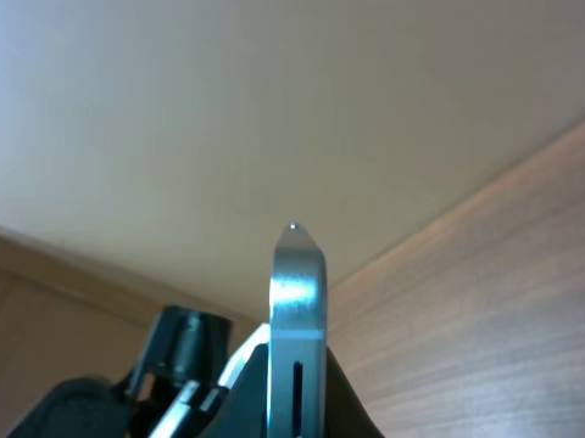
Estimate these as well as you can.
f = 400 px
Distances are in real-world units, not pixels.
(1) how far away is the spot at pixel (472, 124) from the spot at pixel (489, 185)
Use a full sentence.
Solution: The segment joining the spot at pixel (489, 185) and the spot at pixel (472, 124) has a length of 4.0 inches.
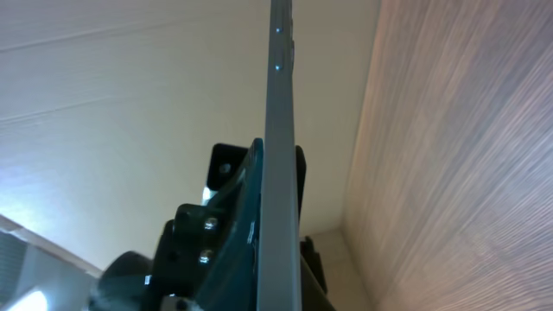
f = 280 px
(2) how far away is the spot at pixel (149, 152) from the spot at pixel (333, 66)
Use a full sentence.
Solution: The segment joining the spot at pixel (333, 66) and the spot at pixel (149, 152) has a length of 14.1 inches.
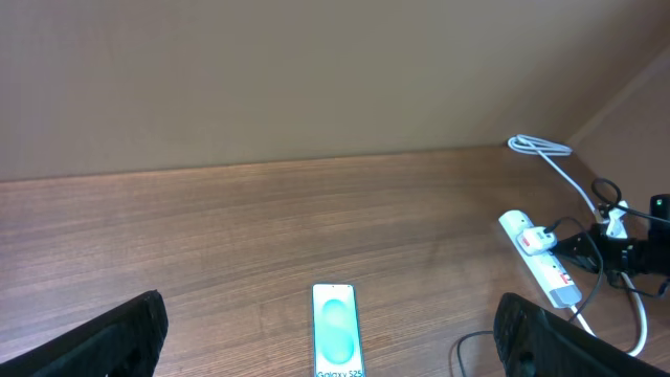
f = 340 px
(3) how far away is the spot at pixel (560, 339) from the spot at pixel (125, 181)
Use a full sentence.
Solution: The segment joining the spot at pixel (125, 181) and the spot at pixel (560, 339) has a length of 26.1 inches.
